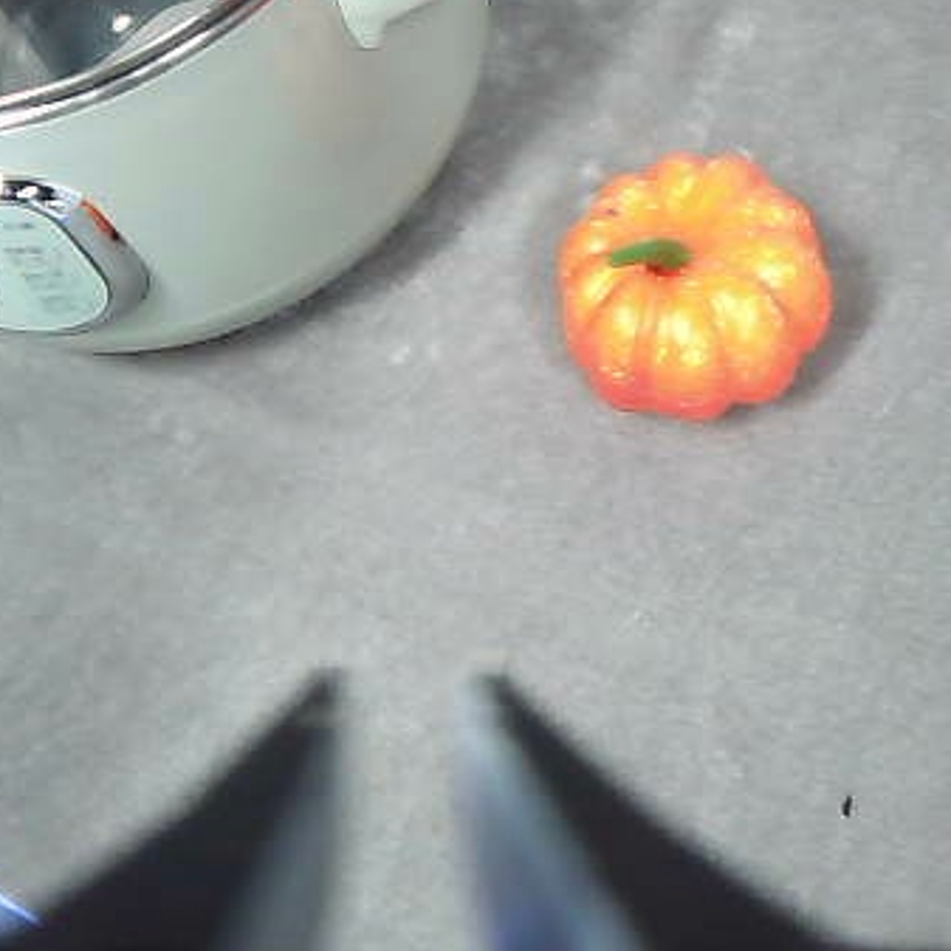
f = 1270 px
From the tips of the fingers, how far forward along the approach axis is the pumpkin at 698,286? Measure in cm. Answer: About 24.3 cm along the axis.
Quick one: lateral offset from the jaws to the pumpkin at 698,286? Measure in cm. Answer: Probably 8.4 cm to the right.
